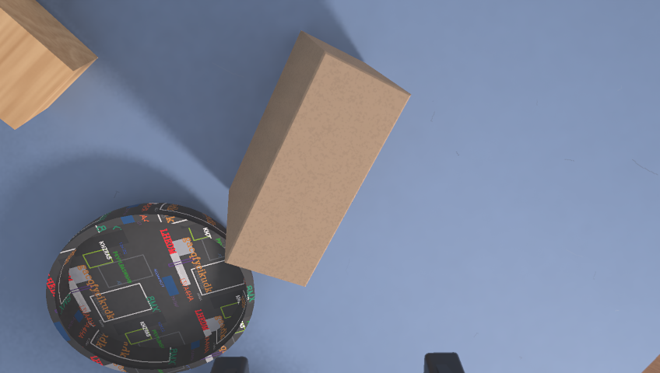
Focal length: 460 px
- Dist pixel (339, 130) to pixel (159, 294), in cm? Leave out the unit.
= 19.7
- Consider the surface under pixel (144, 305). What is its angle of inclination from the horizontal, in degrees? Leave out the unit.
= 0
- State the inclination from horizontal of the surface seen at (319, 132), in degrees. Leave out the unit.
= 0
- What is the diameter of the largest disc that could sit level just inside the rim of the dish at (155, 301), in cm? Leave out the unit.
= 12.0
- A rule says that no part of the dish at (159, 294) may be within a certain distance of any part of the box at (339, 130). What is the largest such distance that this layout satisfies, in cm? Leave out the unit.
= 1.9
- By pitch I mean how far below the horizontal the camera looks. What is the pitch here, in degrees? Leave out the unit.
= 64
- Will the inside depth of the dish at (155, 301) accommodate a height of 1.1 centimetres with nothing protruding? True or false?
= true
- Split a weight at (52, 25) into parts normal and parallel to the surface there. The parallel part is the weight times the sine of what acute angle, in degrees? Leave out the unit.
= 90
